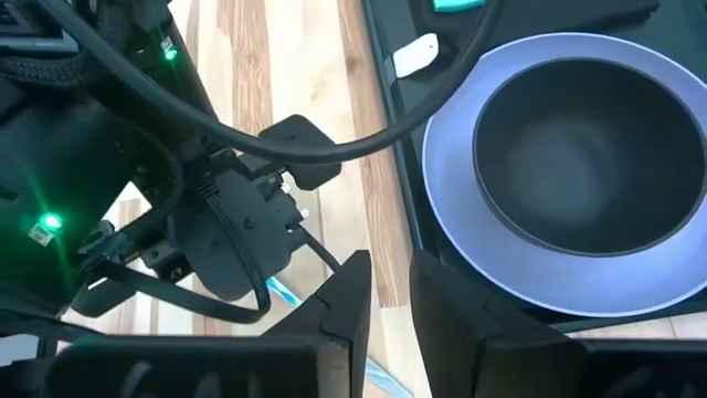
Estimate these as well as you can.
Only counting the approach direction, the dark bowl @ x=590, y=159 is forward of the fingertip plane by 196 mm.
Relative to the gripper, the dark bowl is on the right.
